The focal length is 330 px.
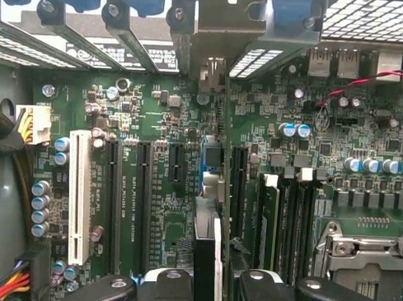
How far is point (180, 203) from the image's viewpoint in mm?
218

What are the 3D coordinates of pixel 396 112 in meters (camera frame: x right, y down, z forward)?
(0.129, -0.025, 0.216)

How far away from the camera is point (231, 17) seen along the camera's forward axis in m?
0.10

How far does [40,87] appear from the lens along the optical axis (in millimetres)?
206

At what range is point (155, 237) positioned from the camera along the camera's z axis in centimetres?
21.9

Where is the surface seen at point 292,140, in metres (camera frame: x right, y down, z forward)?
(0.060, -0.007, 0.216)

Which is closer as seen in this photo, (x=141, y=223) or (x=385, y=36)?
(x=385, y=36)

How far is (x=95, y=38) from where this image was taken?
4.79 inches

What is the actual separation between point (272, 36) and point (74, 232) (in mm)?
170

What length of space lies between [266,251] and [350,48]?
0.440 feet

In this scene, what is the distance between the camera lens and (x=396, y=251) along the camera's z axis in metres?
0.22

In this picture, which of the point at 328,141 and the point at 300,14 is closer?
the point at 300,14

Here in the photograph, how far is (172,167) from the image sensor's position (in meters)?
0.21

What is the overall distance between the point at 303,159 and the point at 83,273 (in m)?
0.17

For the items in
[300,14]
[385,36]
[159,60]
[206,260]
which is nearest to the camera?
[300,14]

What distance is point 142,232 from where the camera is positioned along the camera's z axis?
218 mm

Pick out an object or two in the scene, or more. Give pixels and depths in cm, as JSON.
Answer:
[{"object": "gpu", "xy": [204, 254], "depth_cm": 13.1}, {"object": "board", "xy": [146, 112], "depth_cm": 21.1}]

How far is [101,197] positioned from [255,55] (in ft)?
0.47
